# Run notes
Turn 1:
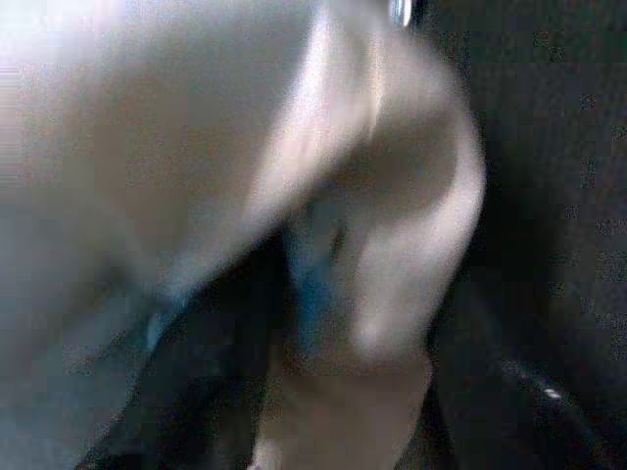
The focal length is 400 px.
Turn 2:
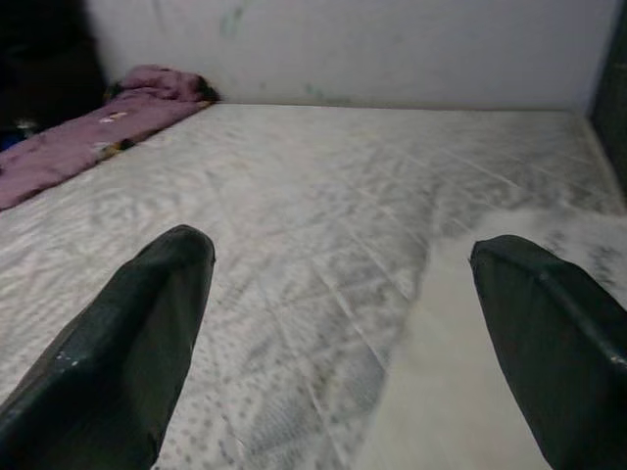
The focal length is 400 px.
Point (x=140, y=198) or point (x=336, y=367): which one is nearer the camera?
point (x=336, y=367)

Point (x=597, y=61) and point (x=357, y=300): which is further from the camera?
point (x=597, y=61)

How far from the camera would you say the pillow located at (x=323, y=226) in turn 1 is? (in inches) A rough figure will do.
3 inches

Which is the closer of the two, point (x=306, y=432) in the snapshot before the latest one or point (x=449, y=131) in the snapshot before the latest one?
point (x=449, y=131) in the snapshot before the latest one

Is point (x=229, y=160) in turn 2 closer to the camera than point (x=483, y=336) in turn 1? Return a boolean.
false

